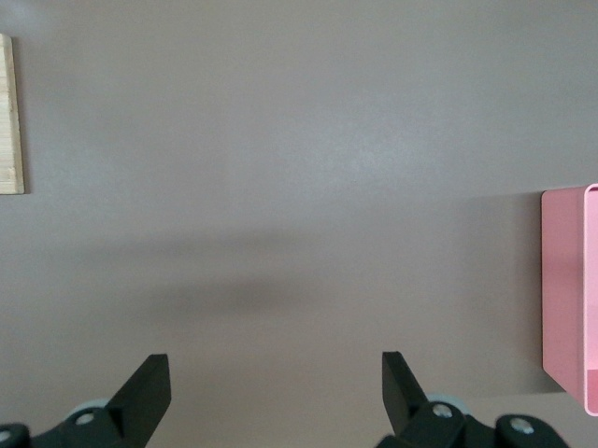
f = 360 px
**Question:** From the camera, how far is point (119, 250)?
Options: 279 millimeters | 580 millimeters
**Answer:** 580 millimeters

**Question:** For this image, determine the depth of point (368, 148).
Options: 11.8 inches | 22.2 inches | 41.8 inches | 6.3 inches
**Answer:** 22.2 inches

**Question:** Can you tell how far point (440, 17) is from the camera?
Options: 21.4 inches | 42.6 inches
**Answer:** 21.4 inches

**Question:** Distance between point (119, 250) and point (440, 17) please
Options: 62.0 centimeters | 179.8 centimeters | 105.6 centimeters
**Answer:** 62.0 centimeters

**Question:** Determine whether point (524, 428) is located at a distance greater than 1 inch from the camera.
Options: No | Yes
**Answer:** Yes

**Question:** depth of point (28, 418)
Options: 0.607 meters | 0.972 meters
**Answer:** 0.607 meters

